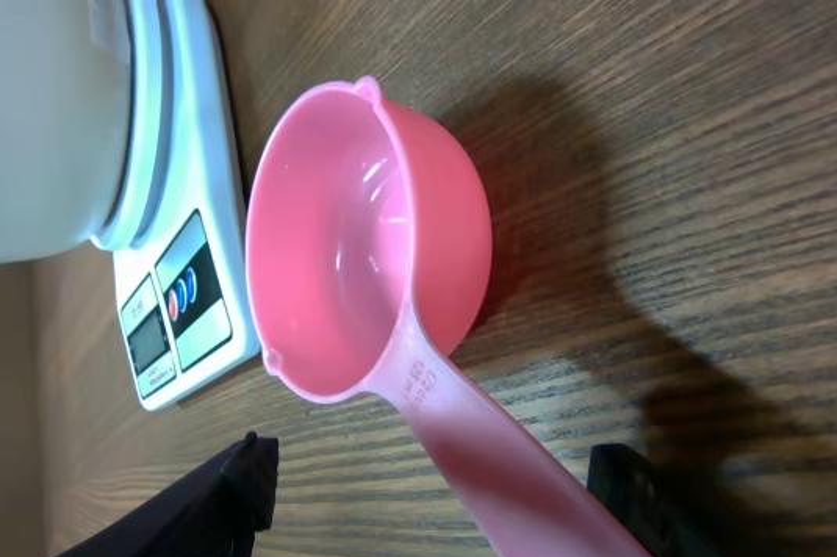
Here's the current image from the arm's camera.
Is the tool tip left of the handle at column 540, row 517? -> Yes
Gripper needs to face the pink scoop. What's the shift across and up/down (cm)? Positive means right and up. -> -1.7, 3.2
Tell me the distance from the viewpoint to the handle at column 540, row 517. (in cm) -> 7.2
